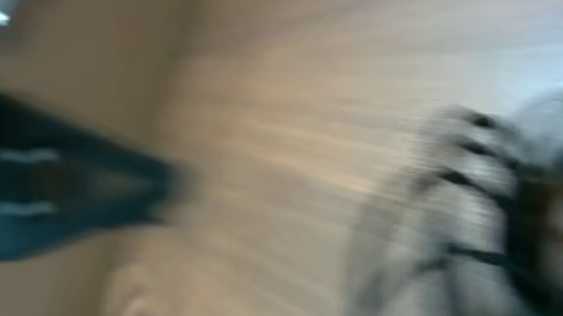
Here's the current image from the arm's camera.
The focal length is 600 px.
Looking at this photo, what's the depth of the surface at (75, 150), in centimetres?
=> approx. 24.7 cm
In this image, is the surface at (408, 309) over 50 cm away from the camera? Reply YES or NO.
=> NO
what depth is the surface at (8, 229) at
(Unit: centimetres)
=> approx. 23.3 cm
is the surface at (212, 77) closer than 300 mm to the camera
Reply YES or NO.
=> NO
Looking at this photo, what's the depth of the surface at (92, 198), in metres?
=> approx. 0.248 m
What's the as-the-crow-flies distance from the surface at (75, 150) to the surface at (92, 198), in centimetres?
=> approx. 2.0 cm
